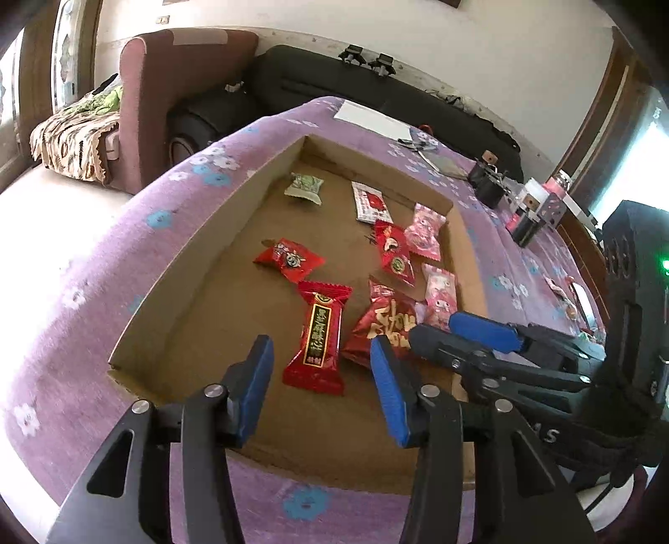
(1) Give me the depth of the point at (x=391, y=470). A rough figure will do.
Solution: about 11 cm
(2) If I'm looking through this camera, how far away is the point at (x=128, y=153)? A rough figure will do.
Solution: about 92 cm
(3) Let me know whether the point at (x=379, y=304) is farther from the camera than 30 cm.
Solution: no
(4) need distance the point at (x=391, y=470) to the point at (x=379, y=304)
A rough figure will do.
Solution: about 11 cm
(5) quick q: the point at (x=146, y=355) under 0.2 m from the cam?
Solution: yes
